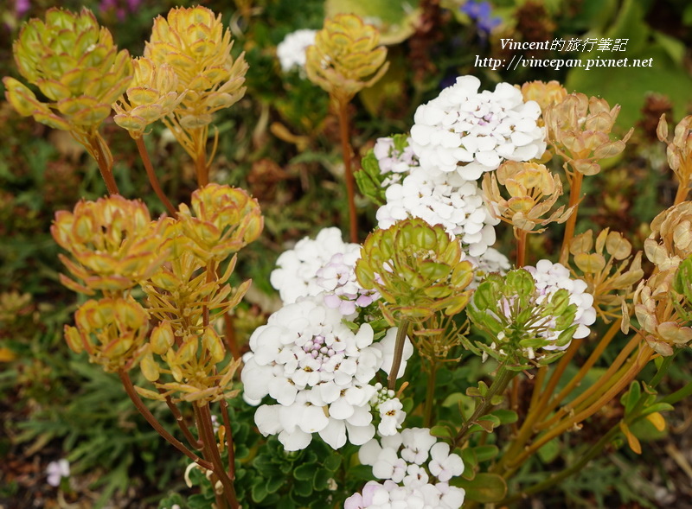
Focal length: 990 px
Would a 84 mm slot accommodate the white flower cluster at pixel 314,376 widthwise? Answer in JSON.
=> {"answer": true}
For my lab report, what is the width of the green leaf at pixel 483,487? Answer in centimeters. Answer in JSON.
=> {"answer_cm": 0.9}
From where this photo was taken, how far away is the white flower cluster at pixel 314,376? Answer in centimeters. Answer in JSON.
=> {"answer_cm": 26.2}
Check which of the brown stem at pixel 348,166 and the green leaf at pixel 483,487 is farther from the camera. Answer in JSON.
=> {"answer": "brown stem"}
